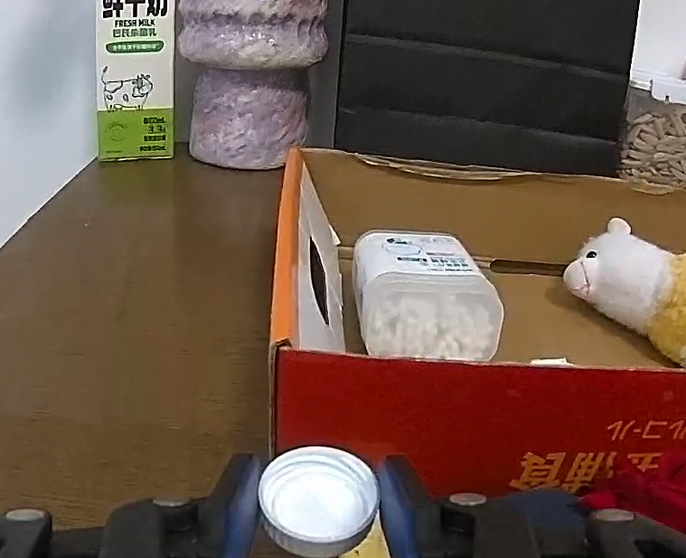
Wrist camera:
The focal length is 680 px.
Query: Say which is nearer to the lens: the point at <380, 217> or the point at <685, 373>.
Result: the point at <685, 373>
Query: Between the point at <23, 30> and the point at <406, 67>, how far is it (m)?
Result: around 0.418 meters
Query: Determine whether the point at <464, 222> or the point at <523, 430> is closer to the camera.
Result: the point at <523, 430>
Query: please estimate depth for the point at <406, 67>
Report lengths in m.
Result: around 0.554 meters
